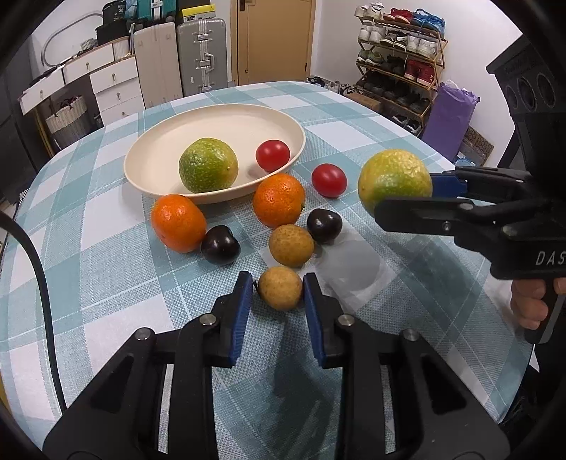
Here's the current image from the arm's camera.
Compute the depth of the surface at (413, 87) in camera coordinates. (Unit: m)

1.184

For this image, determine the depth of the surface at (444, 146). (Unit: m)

1.067

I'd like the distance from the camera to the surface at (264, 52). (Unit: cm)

173.7

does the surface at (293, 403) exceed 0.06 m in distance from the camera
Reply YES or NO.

YES

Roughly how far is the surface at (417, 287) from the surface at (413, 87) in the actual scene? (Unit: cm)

176.8

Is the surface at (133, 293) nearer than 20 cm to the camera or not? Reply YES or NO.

YES

